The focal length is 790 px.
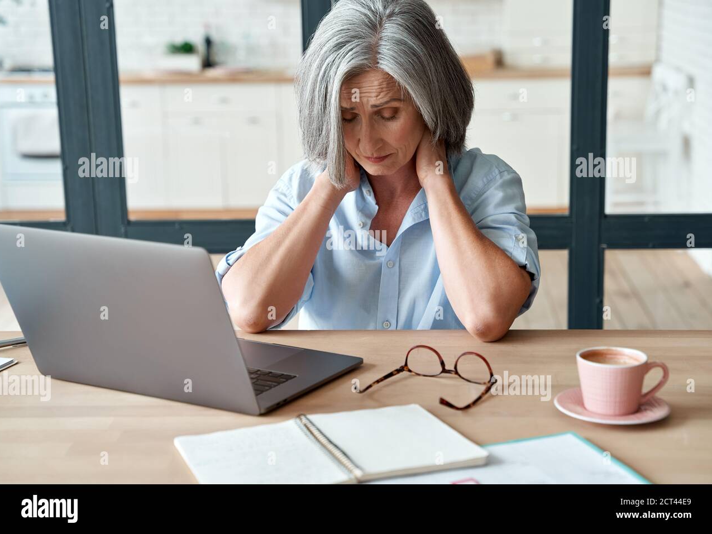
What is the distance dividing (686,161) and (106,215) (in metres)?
2.25

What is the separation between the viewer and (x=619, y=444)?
2.87 feet

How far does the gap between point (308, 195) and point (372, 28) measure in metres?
0.33

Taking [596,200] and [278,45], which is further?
[278,45]

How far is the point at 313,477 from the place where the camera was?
798 mm

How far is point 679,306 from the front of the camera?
3.10m

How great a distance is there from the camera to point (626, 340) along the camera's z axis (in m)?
1.27

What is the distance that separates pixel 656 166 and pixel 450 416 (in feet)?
7.97

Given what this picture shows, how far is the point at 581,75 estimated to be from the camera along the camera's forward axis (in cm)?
237

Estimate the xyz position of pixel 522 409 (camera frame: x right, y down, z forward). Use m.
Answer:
(0.21, 0.18, 0.98)

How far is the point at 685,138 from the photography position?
3189 mm

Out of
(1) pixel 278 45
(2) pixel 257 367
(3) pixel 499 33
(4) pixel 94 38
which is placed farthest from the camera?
(3) pixel 499 33

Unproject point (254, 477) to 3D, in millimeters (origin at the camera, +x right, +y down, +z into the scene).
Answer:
(-103, 215, 802)

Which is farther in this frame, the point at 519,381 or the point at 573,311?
the point at 573,311

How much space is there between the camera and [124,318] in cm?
100

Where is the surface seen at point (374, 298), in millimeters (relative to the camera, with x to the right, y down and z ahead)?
(38, 63, 1589)

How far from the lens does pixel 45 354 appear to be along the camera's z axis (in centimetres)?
113

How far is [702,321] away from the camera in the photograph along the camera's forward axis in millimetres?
2947

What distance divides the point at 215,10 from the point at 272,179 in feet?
3.14

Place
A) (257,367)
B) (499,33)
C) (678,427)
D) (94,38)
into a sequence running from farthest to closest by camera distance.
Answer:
(499,33)
(94,38)
(257,367)
(678,427)

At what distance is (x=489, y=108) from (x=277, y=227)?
7.89ft

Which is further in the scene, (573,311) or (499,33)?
(499,33)

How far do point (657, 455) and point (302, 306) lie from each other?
2.89 feet
